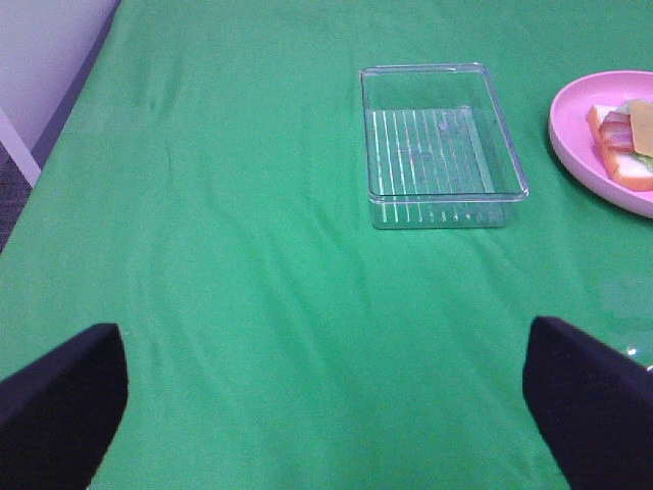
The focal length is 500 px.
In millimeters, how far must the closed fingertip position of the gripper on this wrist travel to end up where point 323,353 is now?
271

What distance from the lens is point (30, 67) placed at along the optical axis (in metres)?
0.60

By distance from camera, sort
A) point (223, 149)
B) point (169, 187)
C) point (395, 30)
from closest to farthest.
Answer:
point (169, 187) → point (223, 149) → point (395, 30)

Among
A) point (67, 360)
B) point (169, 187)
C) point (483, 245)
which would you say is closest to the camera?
point (67, 360)

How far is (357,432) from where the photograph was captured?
1.137 feet

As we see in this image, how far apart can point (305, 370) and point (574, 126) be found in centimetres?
38.4

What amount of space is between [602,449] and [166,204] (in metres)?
0.45

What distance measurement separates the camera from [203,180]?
19.89 inches

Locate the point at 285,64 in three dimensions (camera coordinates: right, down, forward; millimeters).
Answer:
(-49, -197, 632)

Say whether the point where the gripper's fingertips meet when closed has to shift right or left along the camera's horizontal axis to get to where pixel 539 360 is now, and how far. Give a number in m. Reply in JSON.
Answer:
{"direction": "right", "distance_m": 0.048}

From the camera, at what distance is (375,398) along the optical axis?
14.20 inches

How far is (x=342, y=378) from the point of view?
1.217 ft

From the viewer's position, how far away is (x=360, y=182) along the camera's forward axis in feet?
1.64

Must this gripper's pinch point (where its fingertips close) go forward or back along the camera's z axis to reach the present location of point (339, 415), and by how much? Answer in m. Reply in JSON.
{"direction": "forward", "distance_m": 0.233}

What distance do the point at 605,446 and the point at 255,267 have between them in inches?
14.19

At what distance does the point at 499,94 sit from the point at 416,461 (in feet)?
1.37

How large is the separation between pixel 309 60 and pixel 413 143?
195 millimetres

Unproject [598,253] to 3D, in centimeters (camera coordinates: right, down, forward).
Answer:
(23.6, 2.7, 43.8)

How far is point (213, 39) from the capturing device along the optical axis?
67.4 centimetres

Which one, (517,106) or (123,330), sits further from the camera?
(517,106)

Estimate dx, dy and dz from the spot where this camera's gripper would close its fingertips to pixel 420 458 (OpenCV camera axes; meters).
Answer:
(0.064, 0.124, 0.214)

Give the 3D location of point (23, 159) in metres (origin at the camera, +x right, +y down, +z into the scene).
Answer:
(-0.351, -0.073, 0.594)

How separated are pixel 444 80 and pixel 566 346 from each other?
1.608ft

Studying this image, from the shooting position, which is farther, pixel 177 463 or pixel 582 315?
pixel 582 315

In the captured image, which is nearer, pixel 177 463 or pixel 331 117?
pixel 177 463

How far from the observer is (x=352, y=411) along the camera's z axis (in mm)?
355

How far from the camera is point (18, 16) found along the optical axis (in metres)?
0.58
